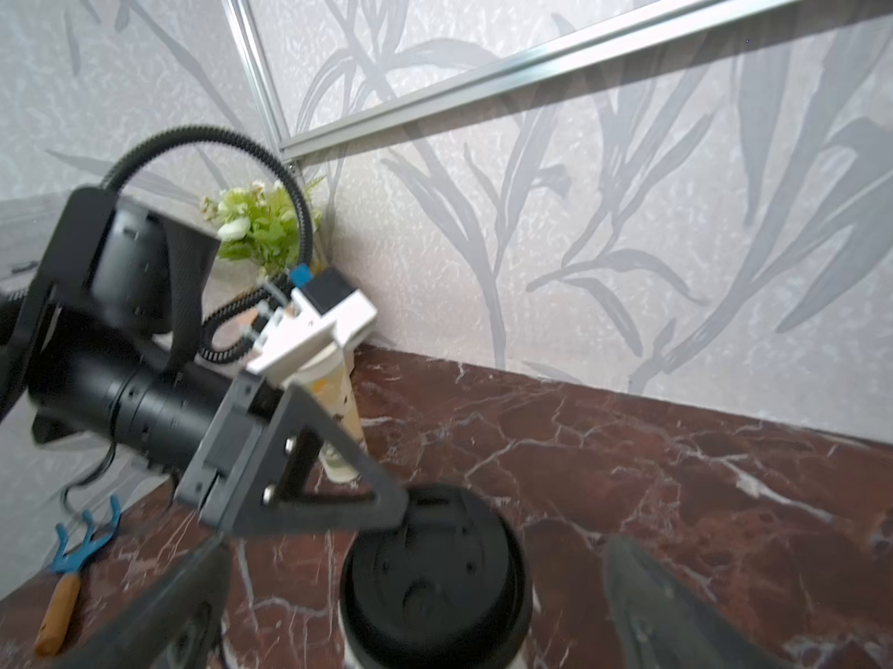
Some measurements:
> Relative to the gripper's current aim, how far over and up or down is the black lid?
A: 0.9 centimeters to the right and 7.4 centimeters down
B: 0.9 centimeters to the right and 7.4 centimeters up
A
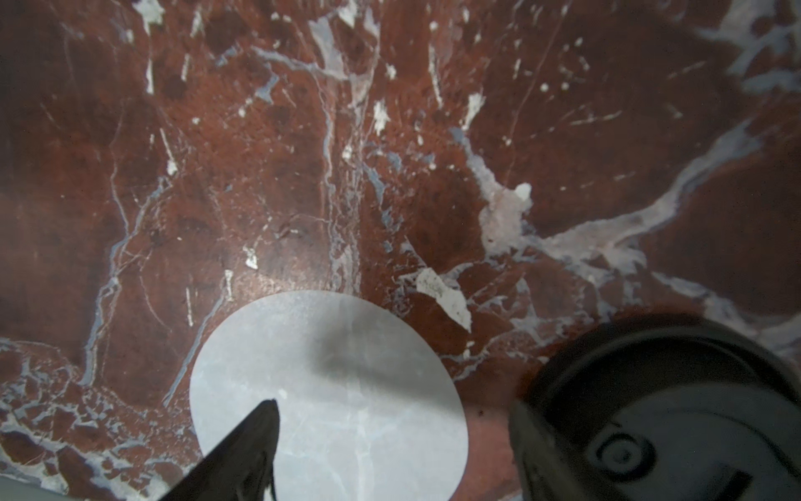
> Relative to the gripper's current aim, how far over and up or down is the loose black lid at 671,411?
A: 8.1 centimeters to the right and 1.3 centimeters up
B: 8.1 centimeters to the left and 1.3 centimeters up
A
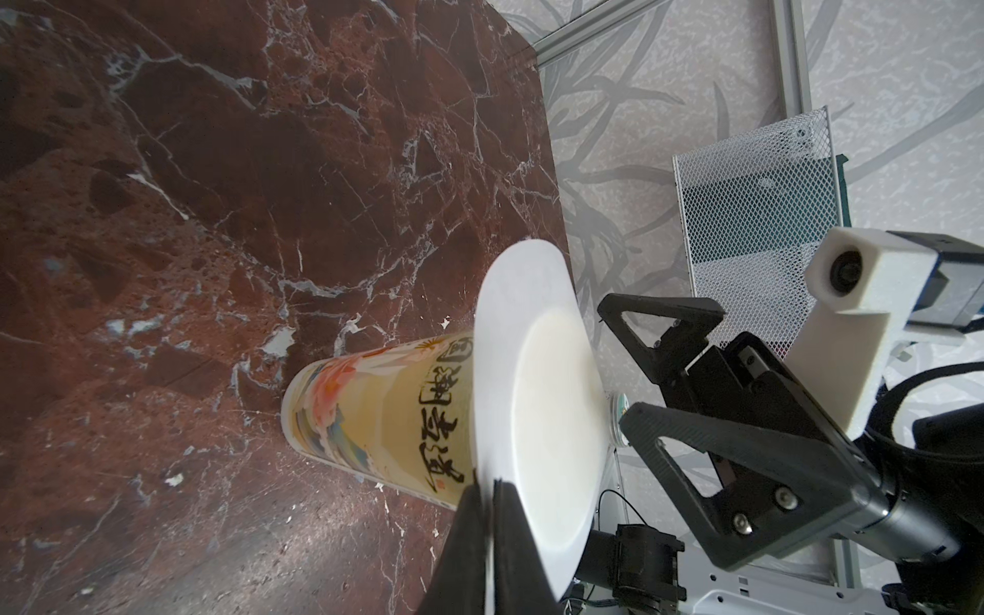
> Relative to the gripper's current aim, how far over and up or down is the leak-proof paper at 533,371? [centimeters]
1.5 centimeters to the right and 1.4 centimeters up
